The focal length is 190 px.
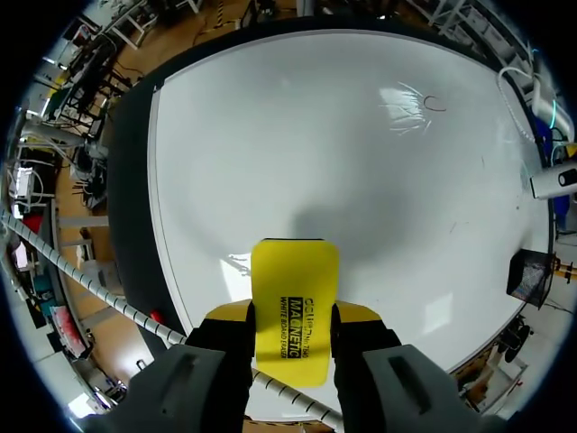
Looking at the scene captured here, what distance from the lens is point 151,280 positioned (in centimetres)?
19.3

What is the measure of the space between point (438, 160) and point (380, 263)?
0.140m

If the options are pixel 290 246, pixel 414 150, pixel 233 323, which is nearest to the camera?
pixel 233 323

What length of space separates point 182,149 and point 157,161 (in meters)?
0.044

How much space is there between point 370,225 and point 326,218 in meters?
0.043

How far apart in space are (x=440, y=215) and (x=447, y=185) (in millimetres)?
38

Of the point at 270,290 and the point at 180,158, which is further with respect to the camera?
the point at 180,158

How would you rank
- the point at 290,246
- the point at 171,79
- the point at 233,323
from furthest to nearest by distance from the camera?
the point at 171,79, the point at 290,246, the point at 233,323

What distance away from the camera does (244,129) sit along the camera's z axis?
179 mm

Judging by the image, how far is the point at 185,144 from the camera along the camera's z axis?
0.185 meters

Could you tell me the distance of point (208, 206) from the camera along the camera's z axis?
0.599 feet

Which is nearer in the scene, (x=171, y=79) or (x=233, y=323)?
(x=233, y=323)

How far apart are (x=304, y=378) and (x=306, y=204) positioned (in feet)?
0.471

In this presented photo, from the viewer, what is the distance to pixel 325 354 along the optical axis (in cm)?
9.1

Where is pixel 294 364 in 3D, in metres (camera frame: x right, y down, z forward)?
(0.001, 0.086, 0.090)

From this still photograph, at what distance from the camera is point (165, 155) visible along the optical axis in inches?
7.36

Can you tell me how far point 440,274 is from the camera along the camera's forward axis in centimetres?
16.5

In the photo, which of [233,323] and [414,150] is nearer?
[233,323]

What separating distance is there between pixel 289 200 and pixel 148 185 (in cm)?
18.6

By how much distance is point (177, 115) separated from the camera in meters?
0.186

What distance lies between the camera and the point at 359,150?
171 mm

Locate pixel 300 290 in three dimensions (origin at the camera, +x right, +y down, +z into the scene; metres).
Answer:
(0.004, 0.036, 0.094)

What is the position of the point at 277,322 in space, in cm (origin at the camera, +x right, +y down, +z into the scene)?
(-0.9, 5.5, 9.3)
